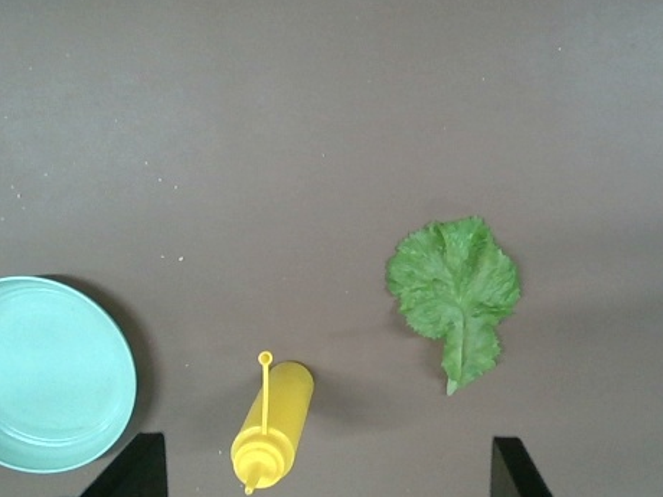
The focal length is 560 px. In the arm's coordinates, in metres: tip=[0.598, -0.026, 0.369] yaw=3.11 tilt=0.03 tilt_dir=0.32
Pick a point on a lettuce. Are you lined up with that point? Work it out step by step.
Lettuce: at (454, 290)
Going straight down, the gripper lands at: (366, 260)
Offset right in the image ≈ 0.081 m
Offset up in the image ≈ -0.025 m
Image right, in the arm's axes = (cos(yaw), sin(yaw)) = (cos(3.11), sin(3.11)) = (-1.000, 0.032)
Image up, in the arm's axes = (-sin(yaw), cos(yaw)) = (-0.032, -1.000)
Move = offset right * image right + offset up * image up = 0.081 * (-1.000, 0.032) + (-0.025) * (-0.032, -1.000) = (-0.080, 0.028) m
Target = tip + move = (0.598, -0.026) + (-0.080, 0.028) = (0.518, 0.002) m
Distance to move = sqrt((-0.080)^2 + 0.028^2) = 0.085 m
Lined up (within 0.02 m)? 0.085 >= 0.02, so no
